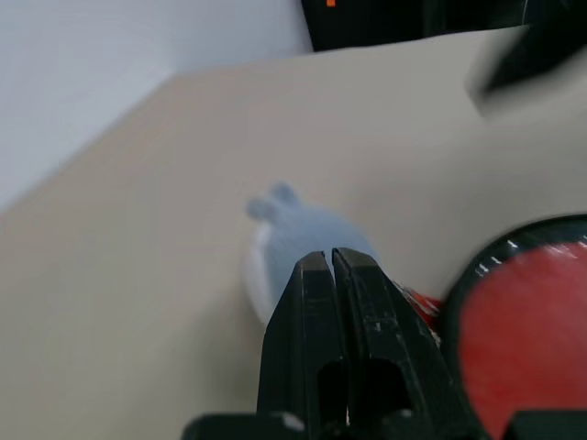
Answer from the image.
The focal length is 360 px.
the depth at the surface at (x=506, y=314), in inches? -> Maybe 7.3 in.
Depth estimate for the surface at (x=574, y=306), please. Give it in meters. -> It's about 0.178 m away.
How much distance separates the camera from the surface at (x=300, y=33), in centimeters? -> Close to 100.9 cm.
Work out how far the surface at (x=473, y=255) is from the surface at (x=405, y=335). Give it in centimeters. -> Best guess: 18.5 cm.
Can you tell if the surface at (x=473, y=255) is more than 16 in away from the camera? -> no
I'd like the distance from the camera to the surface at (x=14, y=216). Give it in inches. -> Maybe 18.0 in.
